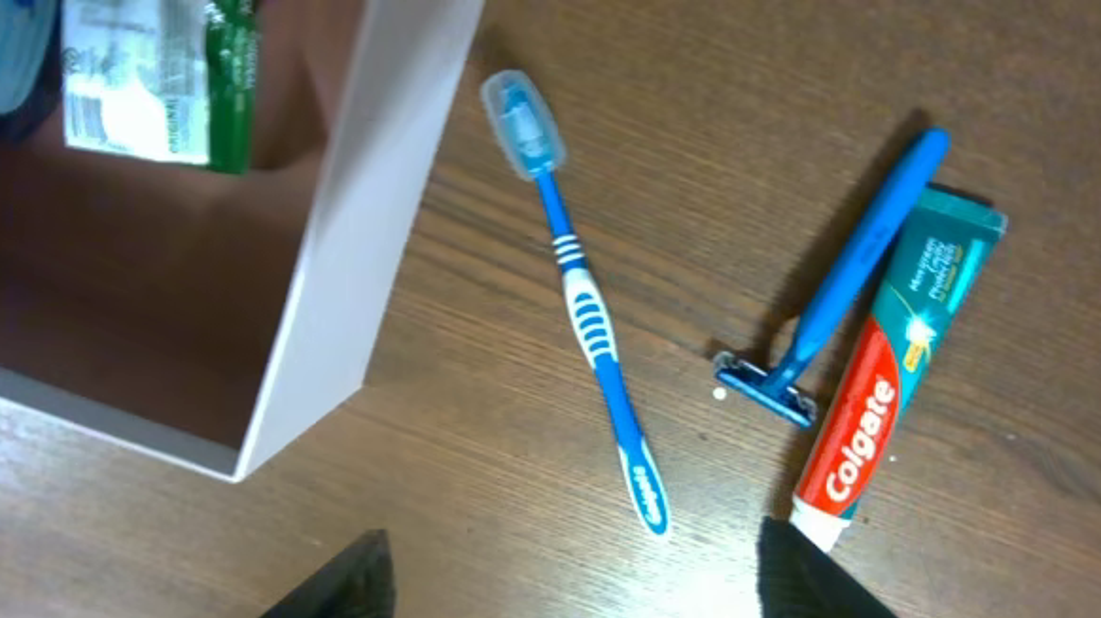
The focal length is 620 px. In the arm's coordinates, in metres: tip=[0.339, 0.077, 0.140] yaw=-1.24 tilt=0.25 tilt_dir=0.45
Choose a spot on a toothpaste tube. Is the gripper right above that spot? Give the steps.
Toothpaste tube: pixel (950, 235)
Going straight down, the gripper lands at: (565, 359)
Offset right in the image ≈ 0.136 m
Offset up in the image ≈ 0.051 m
Image right, in the arm's axes = (cos(yaw), sin(yaw)) = (cos(-1.24), sin(-1.24)) = (0.325, -0.946)
Image up, in the arm's axes = (-sin(yaw), cos(yaw)) = (0.946, 0.325)
Move = offset right × image right + offset up × image up = 0.136 × (0.325, -0.946) + 0.051 × (0.946, 0.325) = (0.092, -0.112) m
Target = tip + move = (0.339, 0.077) + (0.092, -0.112) = (0.431, -0.035) m
Length of the move = √(0.092² + (-0.112)²) = 0.145 m
Lined up (within 0.02 m)? 0.145 ≥ 0.02, so no
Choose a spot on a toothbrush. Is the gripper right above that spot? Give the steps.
Toothbrush: pixel (517, 112)
Going straight down, the gripper lands at: (565, 359)
Offset right in the image ≈ -0.017 m
Offset up in the image ≈ 0.089 m
Image right, in the arm's axes = (cos(yaw), sin(yaw)) = (cos(-1.24), sin(-1.24)) = (0.325, -0.946)
Image up, in the arm's axes = (-sin(yaw), cos(yaw)) = (0.946, 0.325)
Move = offset right × image right + offset up × image up = -0.017 × (0.325, -0.946) + 0.089 × (0.946, 0.325) = (0.079, 0.045) m
Target = tip + move = (0.339, 0.077) + (0.079, 0.045) = (0.418, 0.122) m
Length of the move = √(0.079² + 0.045²) = 0.091 m
Lined up (within 0.02 m)? 0.091 ≥ 0.02, so no
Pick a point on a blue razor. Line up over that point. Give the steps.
Blue razor: pixel (770, 386)
Going straight down, the gripper lands at: (565, 359)
Offset right in the image ≈ 0.076 m
Offset up in the image ≈ -0.006 m
Image right, in the arm's axes = (cos(yaw), sin(yaw)) = (cos(-1.24), sin(-1.24)) = (0.325, -0.946)
Image up, in the arm's axes = (-sin(yaw), cos(yaw)) = (0.946, 0.325)
Move = offset right × image right + offset up × image up = 0.076 × (0.325, -0.946) + (-0.006) × (0.946, 0.325) = (0.019, -0.074) m
Target = tip + move = (0.339, 0.077) + (0.019, -0.074) = (0.358, 0.003) m
Length of the move = √(0.019² + (-0.074)²) = 0.076 m
Lined up to begin with (within 0.02 m)? 0.076 ≥ 0.02, so no
